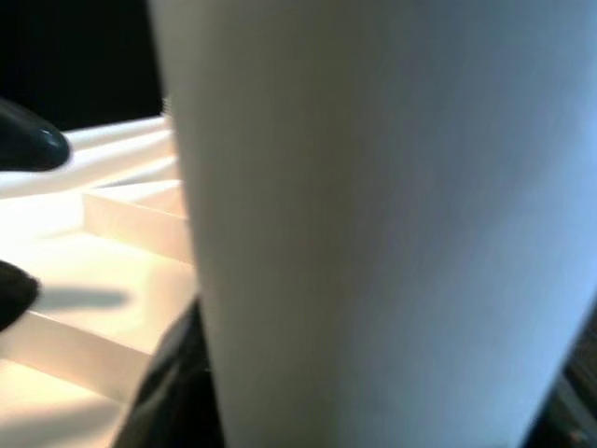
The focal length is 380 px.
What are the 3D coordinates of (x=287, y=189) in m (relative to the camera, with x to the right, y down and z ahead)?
(-0.001, -0.004, 0.049)

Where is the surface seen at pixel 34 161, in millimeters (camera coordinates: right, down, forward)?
(-98, -22, 140)

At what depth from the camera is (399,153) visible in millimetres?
45

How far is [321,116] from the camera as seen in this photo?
4.5cm

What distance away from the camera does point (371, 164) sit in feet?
0.151

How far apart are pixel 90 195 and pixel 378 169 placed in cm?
28.2

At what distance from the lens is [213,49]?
0.039 meters

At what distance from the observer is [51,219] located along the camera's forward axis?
246mm

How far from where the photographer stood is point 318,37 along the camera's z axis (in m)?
0.041

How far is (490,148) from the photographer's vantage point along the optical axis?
1.75 inches

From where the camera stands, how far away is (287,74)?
0.043 metres

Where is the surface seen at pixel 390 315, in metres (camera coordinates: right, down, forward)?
(0.013, 0.014, 0.054)

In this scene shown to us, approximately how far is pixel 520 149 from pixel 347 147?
0.067ft

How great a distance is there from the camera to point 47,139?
140 millimetres

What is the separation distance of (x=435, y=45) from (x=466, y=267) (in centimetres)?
2.8

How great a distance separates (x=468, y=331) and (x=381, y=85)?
0.037 metres

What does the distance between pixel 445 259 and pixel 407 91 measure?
23 millimetres

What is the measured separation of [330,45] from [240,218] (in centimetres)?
2.5
